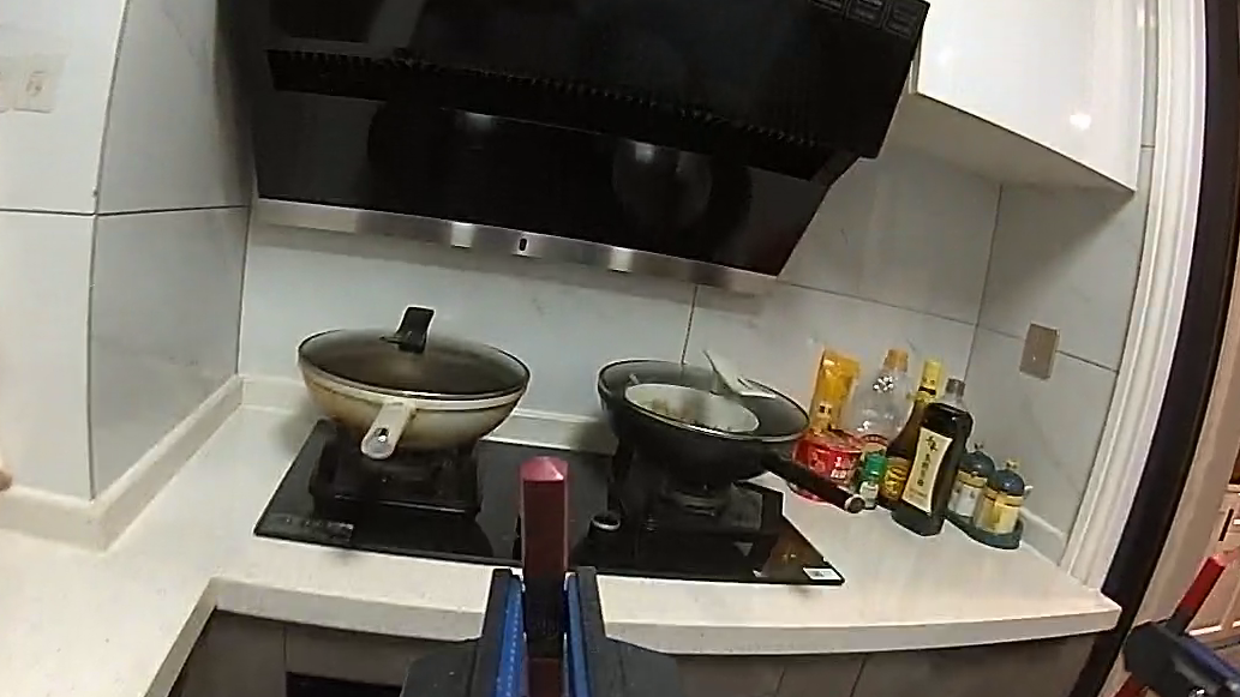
- Relative to the steel pot seen at <405, 388>, how far left/right, up/down and forward/back is the black hob seen at <457, 502>, using the camera's directions? Answer in cm. Use signs: + is right and up and forward.
= (6.2, -15.3, 5.1)
- The gripper's maximum opening is 10 centimeters. Is the steel pot seen at <405, 388> too wide to go between the fingers?
= Yes
